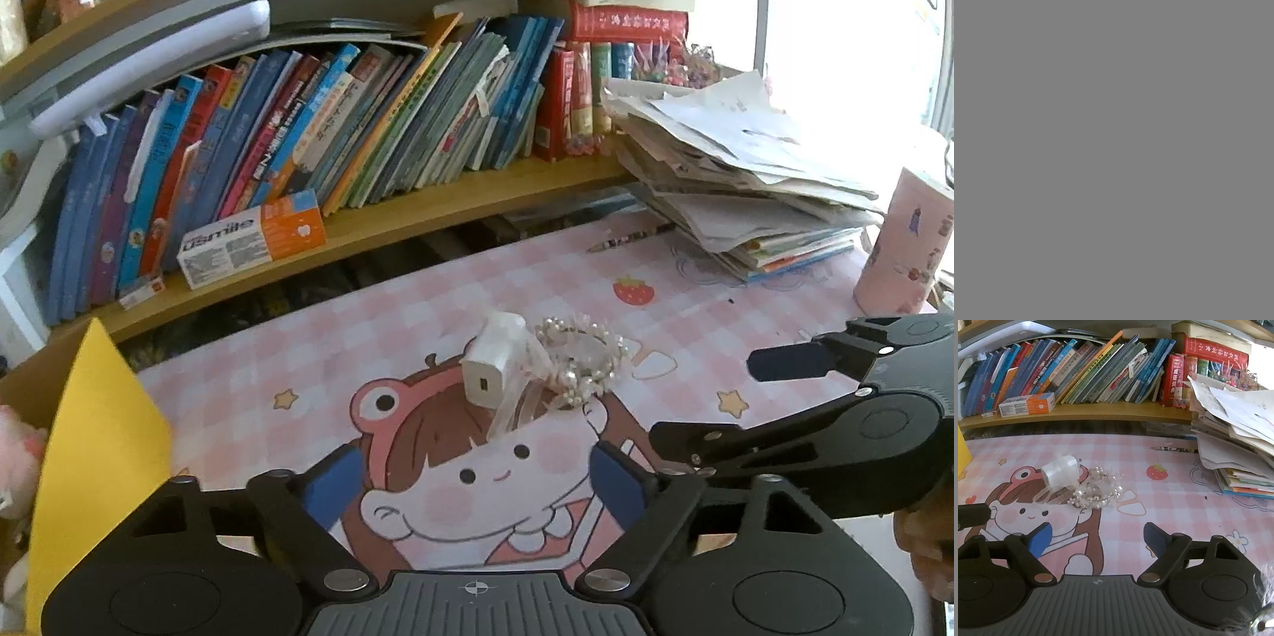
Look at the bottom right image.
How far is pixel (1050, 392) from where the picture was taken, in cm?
approx. 42.2cm
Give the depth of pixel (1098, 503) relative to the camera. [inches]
approx. 9.8in
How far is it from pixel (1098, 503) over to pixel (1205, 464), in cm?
approx. 17.8cm
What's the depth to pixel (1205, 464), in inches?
approx. 10.4in
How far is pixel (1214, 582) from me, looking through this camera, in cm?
approx. 4.9cm
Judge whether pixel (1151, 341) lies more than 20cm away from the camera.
yes
